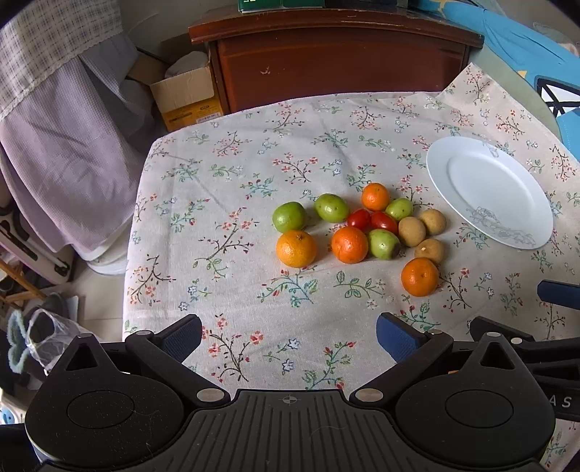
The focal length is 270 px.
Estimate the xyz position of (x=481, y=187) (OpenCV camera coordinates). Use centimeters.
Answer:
(24.9, -8.3, 28.2)

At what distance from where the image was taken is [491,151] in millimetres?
313

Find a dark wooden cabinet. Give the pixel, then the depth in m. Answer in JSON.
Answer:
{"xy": [337, 54], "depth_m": 0.331}

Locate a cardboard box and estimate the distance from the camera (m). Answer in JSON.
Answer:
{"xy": [185, 96], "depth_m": 0.445}

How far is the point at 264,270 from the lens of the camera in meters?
0.245

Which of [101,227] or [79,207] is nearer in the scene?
[79,207]

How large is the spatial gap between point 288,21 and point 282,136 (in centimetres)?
17.1

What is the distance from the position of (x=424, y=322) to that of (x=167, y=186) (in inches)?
12.78

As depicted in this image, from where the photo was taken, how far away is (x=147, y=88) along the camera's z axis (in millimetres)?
421

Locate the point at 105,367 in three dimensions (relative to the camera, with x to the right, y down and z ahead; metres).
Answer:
(-0.055, 0.035, 0.062)

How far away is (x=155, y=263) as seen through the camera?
25.1 centimetres

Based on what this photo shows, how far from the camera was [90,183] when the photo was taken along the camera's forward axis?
428 mm

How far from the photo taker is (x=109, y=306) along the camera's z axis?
1.923ft

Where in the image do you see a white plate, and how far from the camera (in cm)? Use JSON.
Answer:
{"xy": [489, 190], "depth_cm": 27.9}

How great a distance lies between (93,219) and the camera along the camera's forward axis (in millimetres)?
466

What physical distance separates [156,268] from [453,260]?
0.975 ft

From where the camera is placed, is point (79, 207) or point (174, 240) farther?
point (79, 207)

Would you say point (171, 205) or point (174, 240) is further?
point (171, 205)

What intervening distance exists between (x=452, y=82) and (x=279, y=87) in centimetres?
32.3

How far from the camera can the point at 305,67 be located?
34.5 centimetres
